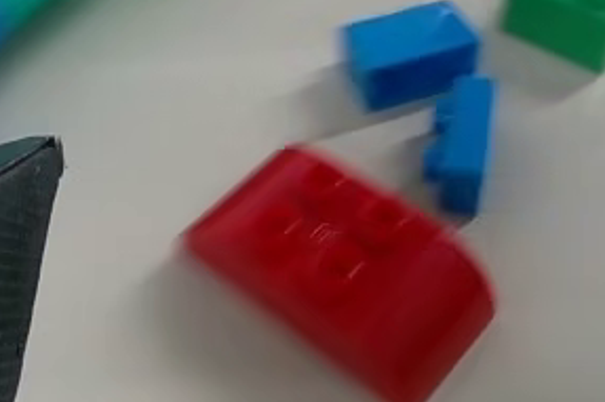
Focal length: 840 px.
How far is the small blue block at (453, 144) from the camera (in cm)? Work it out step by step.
Physical size ≈ 1.5 cm
Edges: (428, 141), (489, 150)
Size in pixels = √((489 - 428)² + (150 - 141)²) = 62 px
Distance from the camera = focal length · physical size / size in pixels = 840 · 1.5 / 62 = 20.3 cm
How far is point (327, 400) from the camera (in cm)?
15.7
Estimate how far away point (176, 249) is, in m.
0.18
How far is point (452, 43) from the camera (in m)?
0.21
